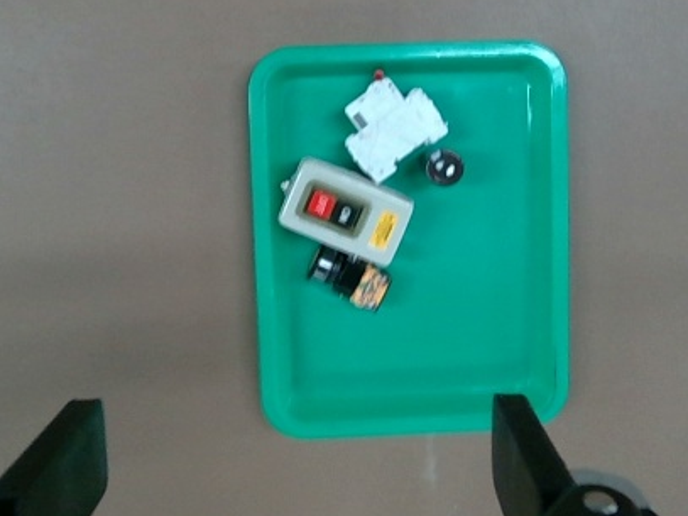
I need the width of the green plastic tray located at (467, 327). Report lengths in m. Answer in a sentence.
The real-world width of the green plastic tray located at (467, 327) is close to 0.261 m.

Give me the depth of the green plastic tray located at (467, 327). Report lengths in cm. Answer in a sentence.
The green plastic tray located at (467, 327) lies at roughly 58.0 cm from the camera.

